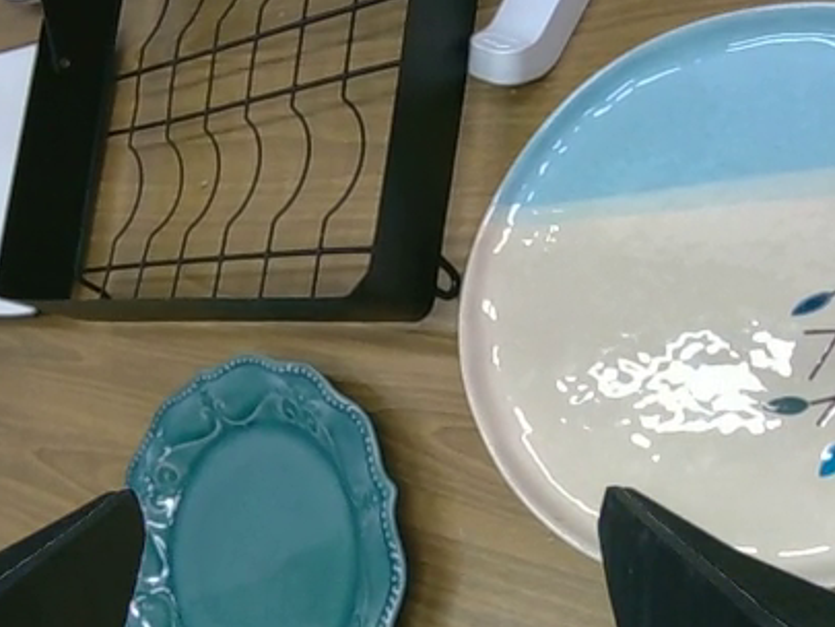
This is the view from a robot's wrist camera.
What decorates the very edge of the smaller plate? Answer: A row of raised beads
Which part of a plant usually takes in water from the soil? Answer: The roots
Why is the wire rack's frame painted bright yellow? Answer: The rack's frame isn't yellow; it is black.
How far am I from the cream-blue plate at 724,273, measured at the fingertips? Answer: About 199 mm.
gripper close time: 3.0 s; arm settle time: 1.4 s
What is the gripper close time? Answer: The gripper close time is 3.0 s.
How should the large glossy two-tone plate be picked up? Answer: Gently, by its rim
